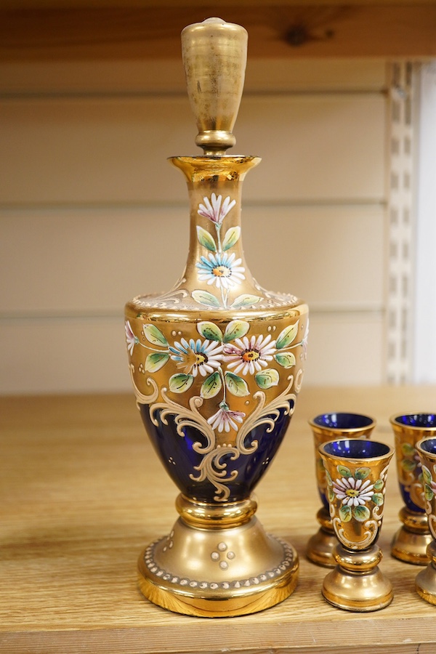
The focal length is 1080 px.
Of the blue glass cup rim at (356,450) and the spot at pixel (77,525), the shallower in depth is the blue glass cup rim at (356,450).
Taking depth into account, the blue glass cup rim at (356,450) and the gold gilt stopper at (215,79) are 0.236 meters apart.
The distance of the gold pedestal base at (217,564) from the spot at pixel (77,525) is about 0.151 meters.
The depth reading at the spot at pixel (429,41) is 0.922 meters.
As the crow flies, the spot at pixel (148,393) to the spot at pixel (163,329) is 0.045 meters.
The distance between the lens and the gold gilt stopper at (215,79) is 0.627 meters.
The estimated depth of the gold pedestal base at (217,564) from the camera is 0.647 meters.
